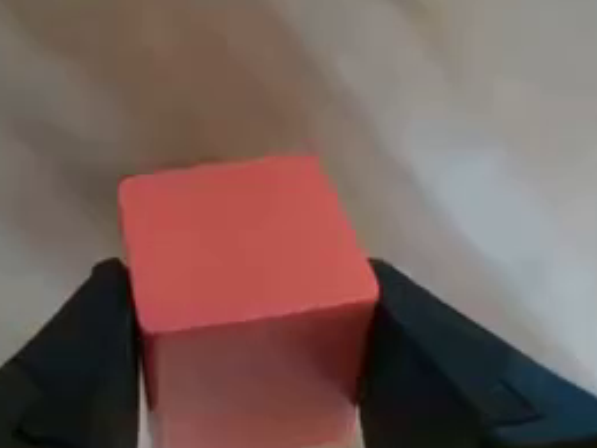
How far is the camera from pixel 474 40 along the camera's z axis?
0.126 m

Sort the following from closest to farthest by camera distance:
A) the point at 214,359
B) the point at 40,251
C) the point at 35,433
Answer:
the point at 35,433, the point at 214,359, the point at 40,251

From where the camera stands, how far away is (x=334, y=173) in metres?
0.139

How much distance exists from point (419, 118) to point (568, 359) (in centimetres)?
8.2

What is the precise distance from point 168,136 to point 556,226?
3.13 inches

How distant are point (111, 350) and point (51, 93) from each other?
0.182ft

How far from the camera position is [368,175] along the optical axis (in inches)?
5.53

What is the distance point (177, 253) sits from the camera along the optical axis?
0.310 ft

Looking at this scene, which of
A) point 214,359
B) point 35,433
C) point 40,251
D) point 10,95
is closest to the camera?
point 35,433

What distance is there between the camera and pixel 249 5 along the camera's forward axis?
11.4 cm

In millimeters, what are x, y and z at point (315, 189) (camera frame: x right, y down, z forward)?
(2, -5, 103)

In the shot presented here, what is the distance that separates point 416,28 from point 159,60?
4.2 centimetres

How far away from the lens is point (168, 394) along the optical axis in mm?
93

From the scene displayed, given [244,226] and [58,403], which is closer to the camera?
[58,403]

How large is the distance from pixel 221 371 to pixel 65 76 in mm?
56

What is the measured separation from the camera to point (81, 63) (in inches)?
4.53

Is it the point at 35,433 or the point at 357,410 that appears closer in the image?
the point at 35,433

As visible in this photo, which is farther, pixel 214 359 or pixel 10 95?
pixel 10 95

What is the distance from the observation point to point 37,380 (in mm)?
69

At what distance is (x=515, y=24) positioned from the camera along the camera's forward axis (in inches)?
4.92

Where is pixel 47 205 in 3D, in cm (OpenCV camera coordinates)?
(-4.6, -0.3, 13.3)

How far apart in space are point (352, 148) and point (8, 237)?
0.066 meters

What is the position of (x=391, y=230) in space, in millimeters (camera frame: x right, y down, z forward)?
(17, 1, 151)
